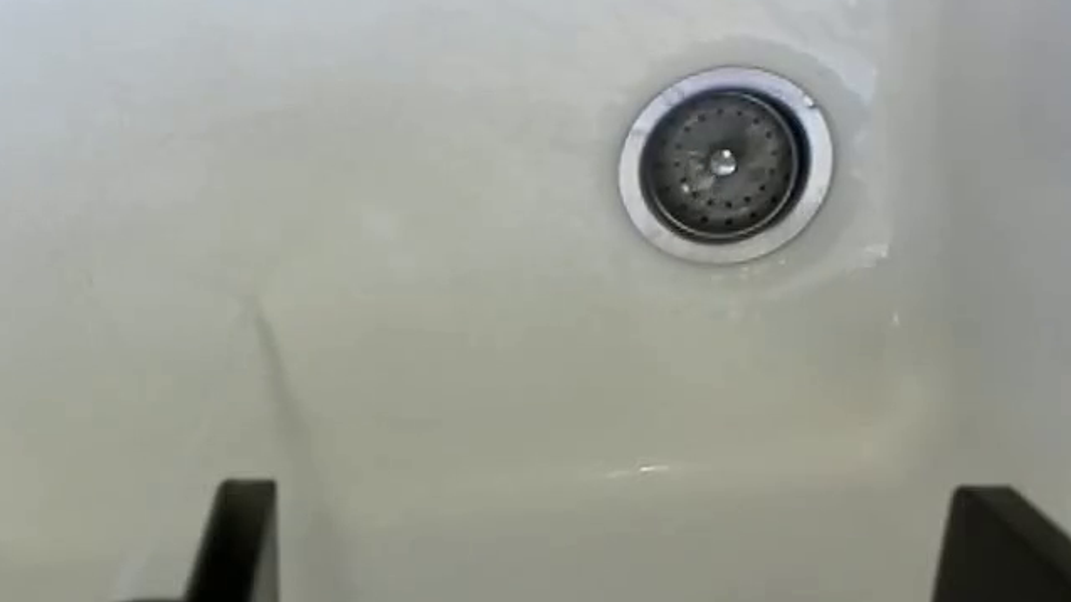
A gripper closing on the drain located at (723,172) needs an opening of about 0.108 metres.
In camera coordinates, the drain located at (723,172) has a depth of 0.657 metres.
